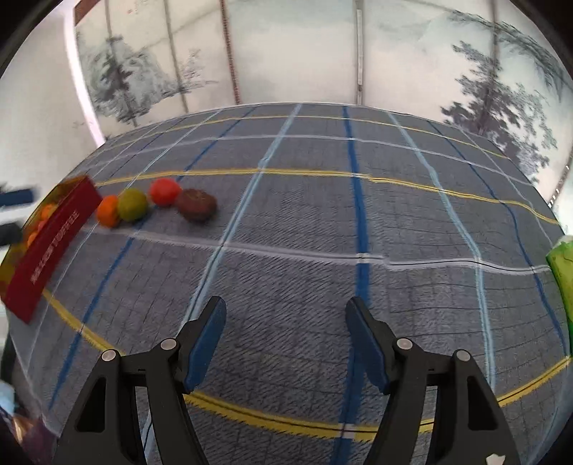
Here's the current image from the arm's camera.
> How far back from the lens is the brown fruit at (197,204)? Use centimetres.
The distance between the lens and the brown fruit at (197,204) is 17.3cm.
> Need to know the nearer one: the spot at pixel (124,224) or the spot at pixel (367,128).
Of the spot at pixel (124,224) and the spot at pixel (367,128), nearest the camera position is the spot at pixel (124,224).
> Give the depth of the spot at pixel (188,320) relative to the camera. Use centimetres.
The image puts the spot at pixel (188,320) at a depth of 12.6cm.
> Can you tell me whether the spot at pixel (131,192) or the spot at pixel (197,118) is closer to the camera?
Depth-wise, of the spot at pixel (131,192) and the spot at pixel (197,118), the nearer is the spot at pixel (131,192).
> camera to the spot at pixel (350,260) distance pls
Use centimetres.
The spot at pixel (350,260) is at a depth of 14.7cm.
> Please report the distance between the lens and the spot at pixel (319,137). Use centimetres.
The spot at pixel (319,137) has a depth from the camera of 29.1cm.
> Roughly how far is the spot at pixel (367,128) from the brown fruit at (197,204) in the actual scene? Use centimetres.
The real-world distance between the spot at pixel (367,128) and the brown fruit at (197,204) is approximately 30.4cm.
